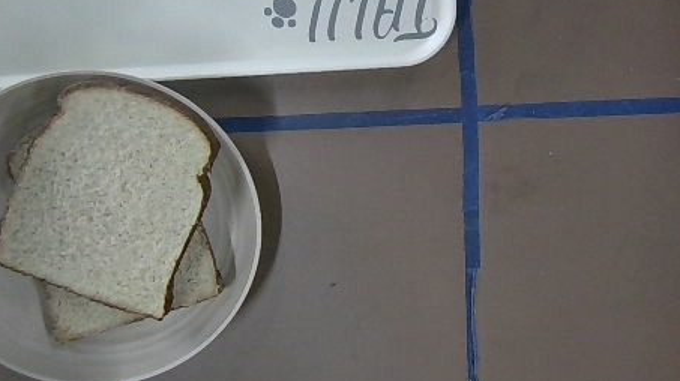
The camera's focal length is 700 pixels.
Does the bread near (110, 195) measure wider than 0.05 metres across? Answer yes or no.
yes
